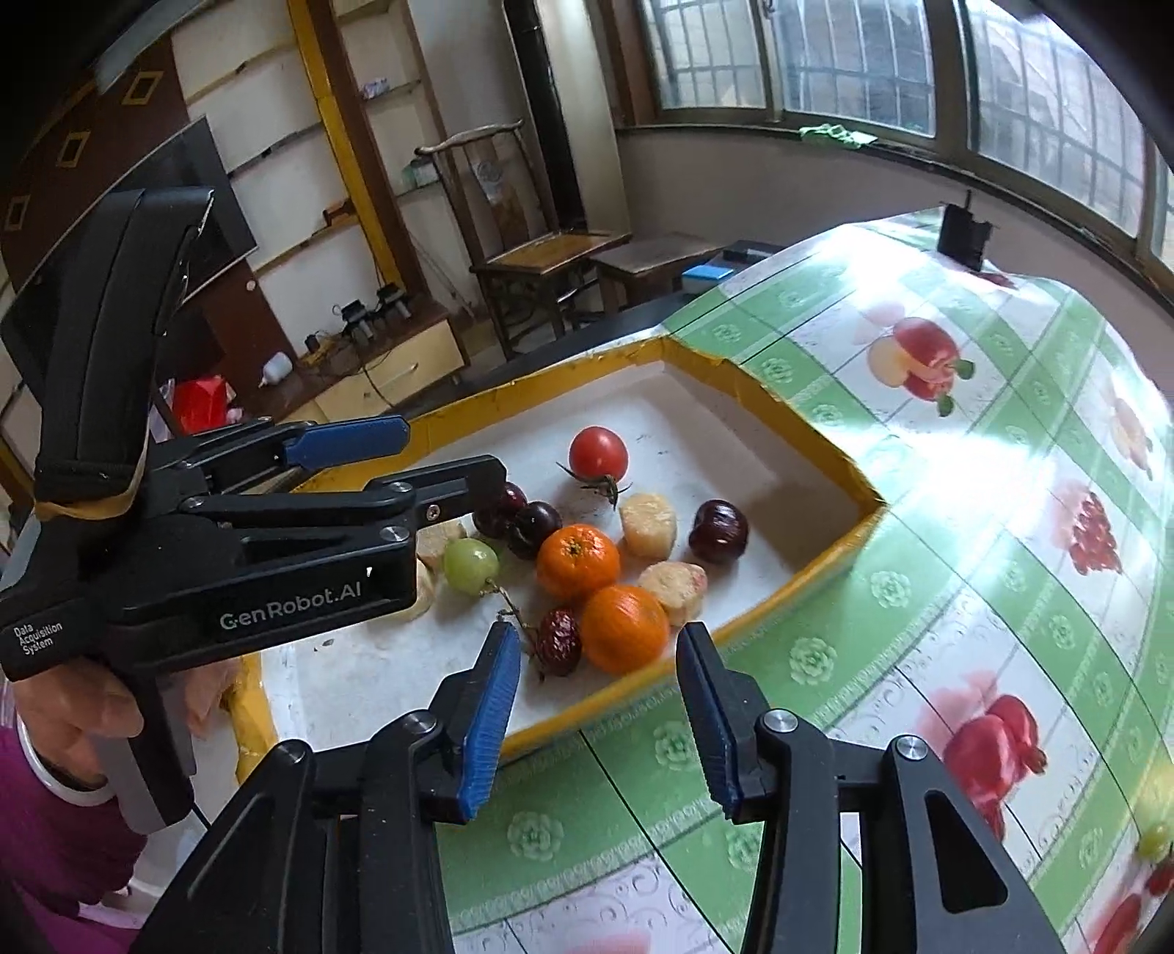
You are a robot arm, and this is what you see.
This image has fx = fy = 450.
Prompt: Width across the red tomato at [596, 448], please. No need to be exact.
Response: 3 centimeters

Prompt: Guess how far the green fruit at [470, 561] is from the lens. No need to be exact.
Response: 20 centimeters

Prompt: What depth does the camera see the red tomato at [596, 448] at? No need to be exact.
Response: 23 centimeters

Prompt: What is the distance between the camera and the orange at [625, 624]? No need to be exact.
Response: 16 centimeters

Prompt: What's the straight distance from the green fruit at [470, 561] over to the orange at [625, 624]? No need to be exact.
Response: 8 centimeters

